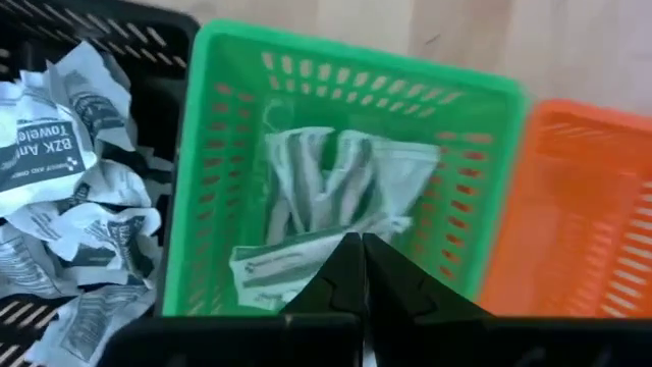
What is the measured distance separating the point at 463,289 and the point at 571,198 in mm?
95

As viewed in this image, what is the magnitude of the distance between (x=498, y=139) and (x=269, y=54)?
0.09 metres

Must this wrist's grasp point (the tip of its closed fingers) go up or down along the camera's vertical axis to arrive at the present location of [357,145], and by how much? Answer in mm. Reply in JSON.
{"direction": "up", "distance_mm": 37}

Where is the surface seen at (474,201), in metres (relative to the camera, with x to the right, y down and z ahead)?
(0.054, 0.005, 0.123)

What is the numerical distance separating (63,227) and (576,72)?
24.8 centimetres

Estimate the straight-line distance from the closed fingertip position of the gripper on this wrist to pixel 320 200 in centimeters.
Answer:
4.0

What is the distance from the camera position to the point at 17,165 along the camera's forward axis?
115mm

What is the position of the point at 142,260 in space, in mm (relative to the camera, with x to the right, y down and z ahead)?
(-87, 34, 153)

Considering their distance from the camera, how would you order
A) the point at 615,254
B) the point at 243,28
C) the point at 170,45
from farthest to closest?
the point at 615,254
the point at 170,45
the point at 243,28

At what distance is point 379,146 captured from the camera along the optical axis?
0.481 ft

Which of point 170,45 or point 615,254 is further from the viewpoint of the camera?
point 615,254

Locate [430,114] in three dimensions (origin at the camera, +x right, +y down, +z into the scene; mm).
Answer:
(45, -32, 146)

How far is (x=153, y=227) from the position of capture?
14.2 centimetres

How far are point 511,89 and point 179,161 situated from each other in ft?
0.37

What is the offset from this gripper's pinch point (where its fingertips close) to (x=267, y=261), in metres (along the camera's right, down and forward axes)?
(-0.036, 0.013, 0.032)

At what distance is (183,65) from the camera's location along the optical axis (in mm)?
144

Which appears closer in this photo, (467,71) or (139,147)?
(467,71)

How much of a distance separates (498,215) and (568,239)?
92mm

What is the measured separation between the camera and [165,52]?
0.13 meters

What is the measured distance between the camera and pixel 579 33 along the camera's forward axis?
15.8 centimetres

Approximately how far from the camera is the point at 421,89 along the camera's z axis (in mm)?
121

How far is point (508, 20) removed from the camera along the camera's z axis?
6.15 inches

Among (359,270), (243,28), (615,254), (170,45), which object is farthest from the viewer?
(615,254)

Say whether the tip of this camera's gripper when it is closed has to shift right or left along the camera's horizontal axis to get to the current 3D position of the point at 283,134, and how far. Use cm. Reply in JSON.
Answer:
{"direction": "left", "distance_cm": 2.9}

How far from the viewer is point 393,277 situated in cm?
7.3

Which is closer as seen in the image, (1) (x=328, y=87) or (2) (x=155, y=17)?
(2) (x=155, y=17)
